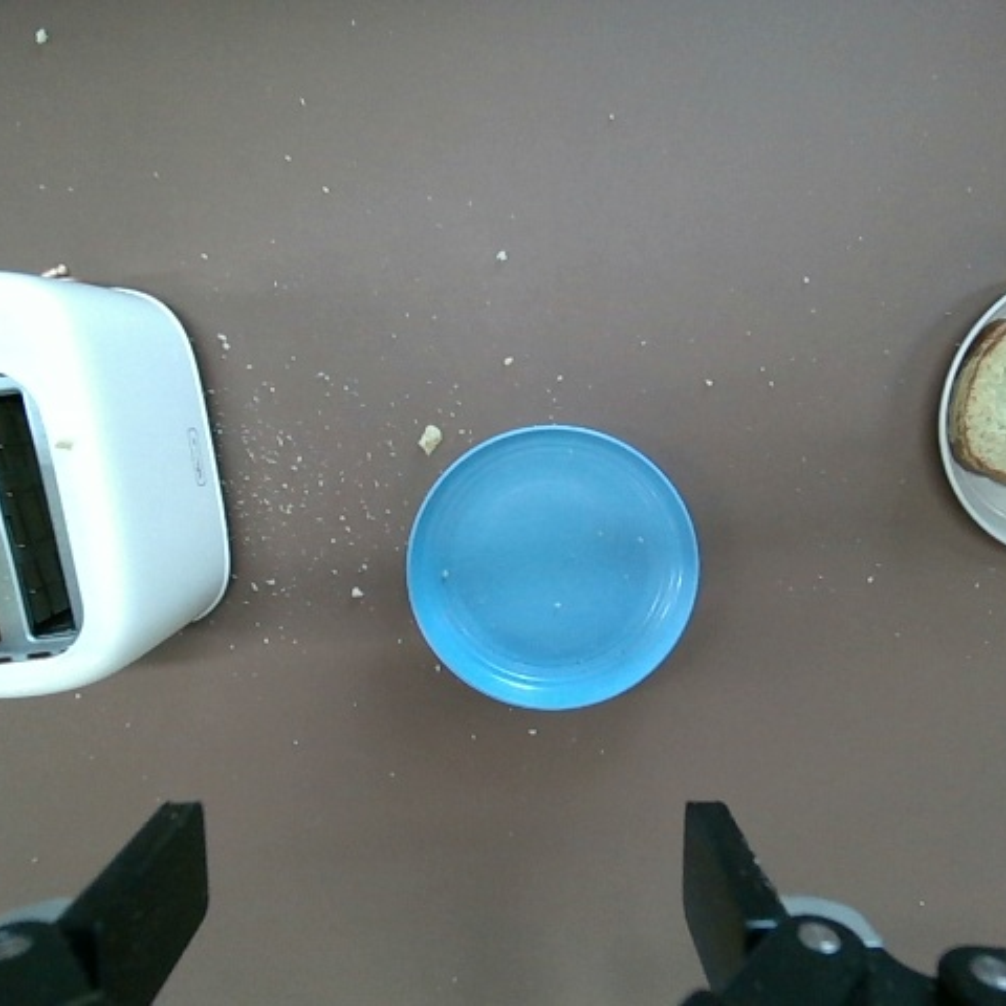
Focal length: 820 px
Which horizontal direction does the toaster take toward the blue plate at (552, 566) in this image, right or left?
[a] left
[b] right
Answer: [b] right
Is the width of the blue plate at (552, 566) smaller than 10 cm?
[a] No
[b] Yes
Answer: [a] No
